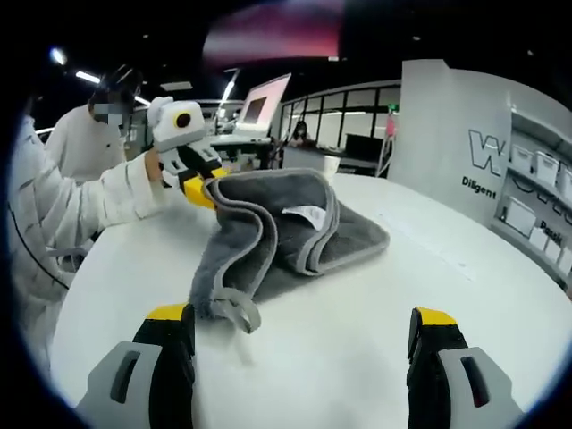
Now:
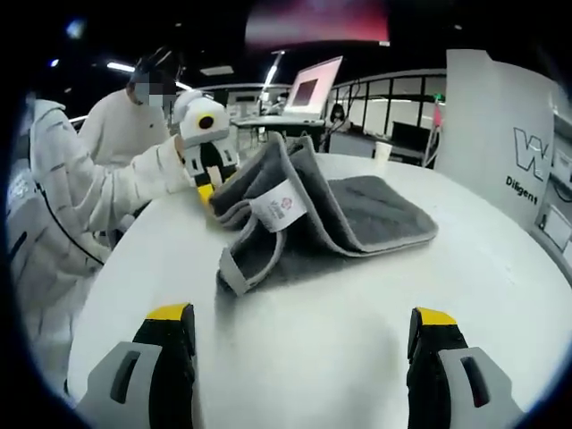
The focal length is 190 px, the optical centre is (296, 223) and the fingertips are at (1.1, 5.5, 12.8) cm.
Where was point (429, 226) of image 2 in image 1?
[380, 237]
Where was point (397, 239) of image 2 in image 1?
[348, 254]
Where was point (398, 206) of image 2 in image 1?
[348, 220]
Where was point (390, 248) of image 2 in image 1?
[340, 264]
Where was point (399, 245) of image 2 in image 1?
[349, 260]
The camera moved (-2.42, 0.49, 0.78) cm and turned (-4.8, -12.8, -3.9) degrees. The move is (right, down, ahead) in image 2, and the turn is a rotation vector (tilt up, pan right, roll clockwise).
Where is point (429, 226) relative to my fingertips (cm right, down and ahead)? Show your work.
In image 1: (380, 237)
Lens distortion: too large to triangulate
Depth by eye ≈ 21.7 cm
Right of the camera ≈ 18.4 cm
Down from the camera ≈ 0.5 cm
From the fingertips = (right, down, depth) − fingertips = (18.4, 0.5, 21.7) − (1.1, 5.5, 12.8) = (17.3, -5.0, 8.9) cm
Between the fingers? no
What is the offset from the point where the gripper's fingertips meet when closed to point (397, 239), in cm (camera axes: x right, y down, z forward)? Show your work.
In image 1: (348, 254)
Lens distortion: too large to triangulate
Depth by eye ≈ 18.9 cm
Right of the camera ≈ 11.1 cm
Down from the camera ≈ 1.8 cm
From the fingertips = (right, down, depth) − fingertips = (11.1, 1.8, 18.9) − (1.1, 5.5, 12.8) = (10.0, -3.7, 6.1) cm
Between the fingers? no
